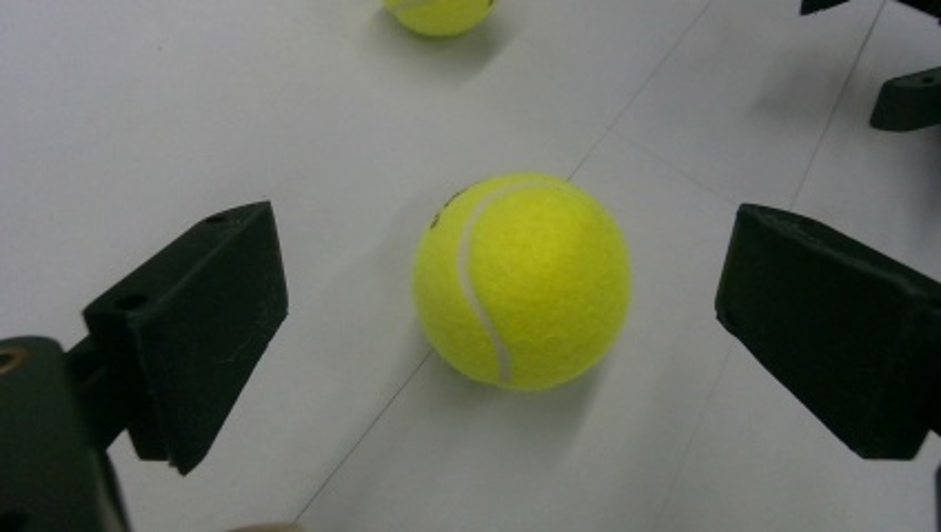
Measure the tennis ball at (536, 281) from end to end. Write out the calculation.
Physical span: about 6.1 cm
Opposite edges: (413, 281), (629, 281)
Apparent span = 629 - 413 = 216 px
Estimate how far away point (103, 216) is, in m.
0.178
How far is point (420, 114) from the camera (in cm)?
22.4
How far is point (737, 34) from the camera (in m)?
0.292
